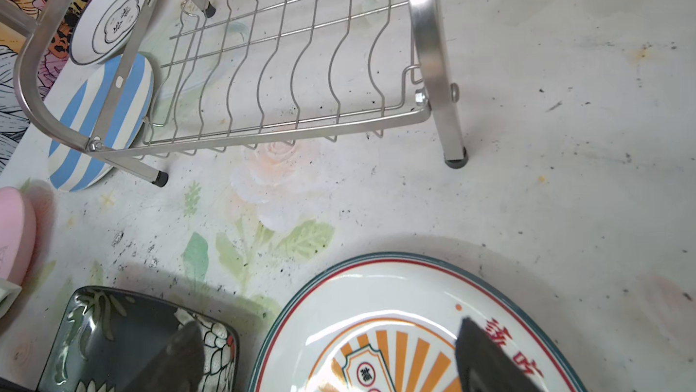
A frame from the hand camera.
gripper line to the rack at pixel (303, 46), vertical (wrist cam): 2.3 centimeters up.
the rack at pixel (303, 46) side relative to gripper (left/right): Left.
